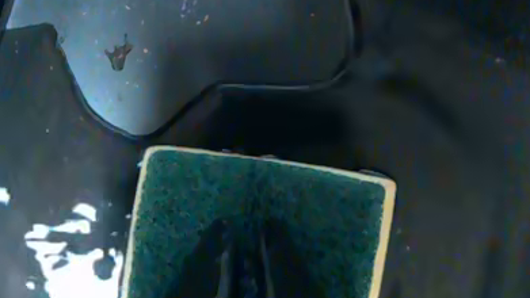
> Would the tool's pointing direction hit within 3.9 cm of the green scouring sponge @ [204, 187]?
yes
